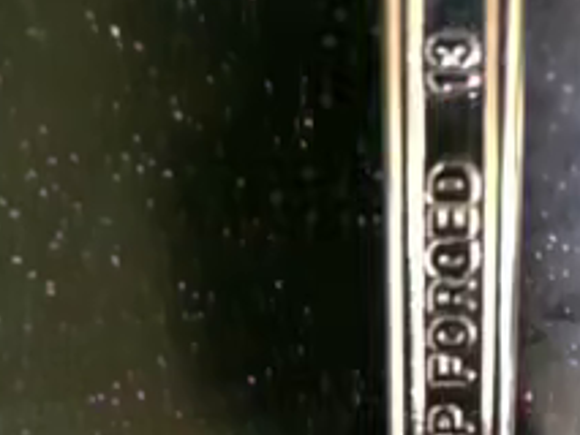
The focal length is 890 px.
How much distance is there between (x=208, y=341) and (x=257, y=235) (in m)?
0.013

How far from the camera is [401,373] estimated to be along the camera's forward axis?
0.287 ft

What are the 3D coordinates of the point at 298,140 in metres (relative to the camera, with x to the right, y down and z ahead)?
(0.001, -0.007, 0.082)

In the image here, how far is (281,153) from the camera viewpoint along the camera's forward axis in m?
0.083

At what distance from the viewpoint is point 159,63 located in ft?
0.268

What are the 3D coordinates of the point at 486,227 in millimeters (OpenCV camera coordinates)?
(18, 1, 80)

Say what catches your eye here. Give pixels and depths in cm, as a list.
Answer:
- wrench (456, 126): 7.8 cm

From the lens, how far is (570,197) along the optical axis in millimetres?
81

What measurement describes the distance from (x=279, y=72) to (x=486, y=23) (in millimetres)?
19

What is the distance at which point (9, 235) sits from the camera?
0.293ft

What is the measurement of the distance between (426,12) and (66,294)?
44mm

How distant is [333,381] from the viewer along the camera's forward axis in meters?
0.090

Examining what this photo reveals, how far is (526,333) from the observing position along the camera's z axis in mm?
86

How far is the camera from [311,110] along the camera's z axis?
0.266ft

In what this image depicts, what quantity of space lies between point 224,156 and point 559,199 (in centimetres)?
3.2
